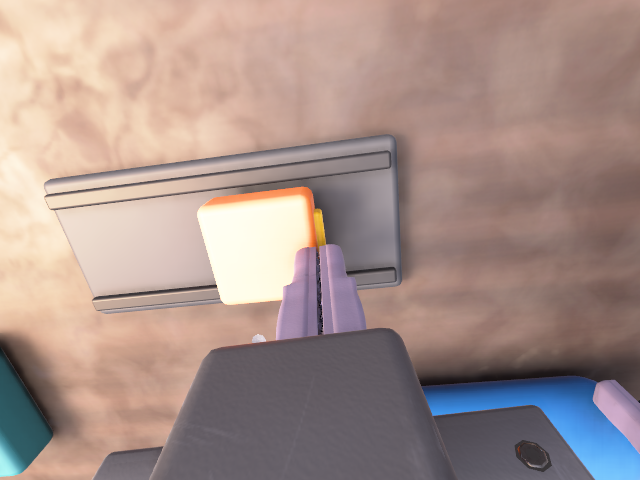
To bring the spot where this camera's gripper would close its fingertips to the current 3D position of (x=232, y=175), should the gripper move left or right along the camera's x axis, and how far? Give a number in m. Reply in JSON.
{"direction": "left", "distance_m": 0.050}

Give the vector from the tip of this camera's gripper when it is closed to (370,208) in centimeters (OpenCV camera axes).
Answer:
(3.1, -3.0, 2.5)

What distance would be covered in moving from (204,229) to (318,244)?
6.0 centimetres

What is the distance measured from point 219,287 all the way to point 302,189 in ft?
0.235

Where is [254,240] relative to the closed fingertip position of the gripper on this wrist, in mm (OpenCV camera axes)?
(-34, -10, -3)

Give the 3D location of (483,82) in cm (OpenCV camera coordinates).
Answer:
(9.1, -8.8, 17.7)

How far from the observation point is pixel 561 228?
0.206m

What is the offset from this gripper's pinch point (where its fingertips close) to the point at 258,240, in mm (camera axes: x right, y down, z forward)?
(-32, -10, -4)

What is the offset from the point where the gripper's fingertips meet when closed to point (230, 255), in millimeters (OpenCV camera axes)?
(-48, -3, 0)

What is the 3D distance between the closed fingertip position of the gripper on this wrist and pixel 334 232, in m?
0.037

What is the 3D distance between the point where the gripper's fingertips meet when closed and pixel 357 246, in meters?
0.043

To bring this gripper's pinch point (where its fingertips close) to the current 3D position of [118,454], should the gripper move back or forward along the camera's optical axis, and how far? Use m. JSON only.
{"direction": "back", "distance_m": 0.109}

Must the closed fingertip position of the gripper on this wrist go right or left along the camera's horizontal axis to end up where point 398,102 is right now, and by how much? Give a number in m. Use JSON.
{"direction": "right", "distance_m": 0.045}

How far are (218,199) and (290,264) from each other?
53mm

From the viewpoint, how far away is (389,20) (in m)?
0.167

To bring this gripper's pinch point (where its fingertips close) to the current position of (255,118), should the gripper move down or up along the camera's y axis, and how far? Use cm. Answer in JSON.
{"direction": "up", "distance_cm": 8.3}

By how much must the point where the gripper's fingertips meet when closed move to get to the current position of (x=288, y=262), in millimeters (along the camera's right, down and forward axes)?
(-17, 1, 1)

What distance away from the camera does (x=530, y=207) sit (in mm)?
202

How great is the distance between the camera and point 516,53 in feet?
0.561

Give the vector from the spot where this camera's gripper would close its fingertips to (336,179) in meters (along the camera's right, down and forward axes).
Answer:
(0.010, -0.047, 0.019)
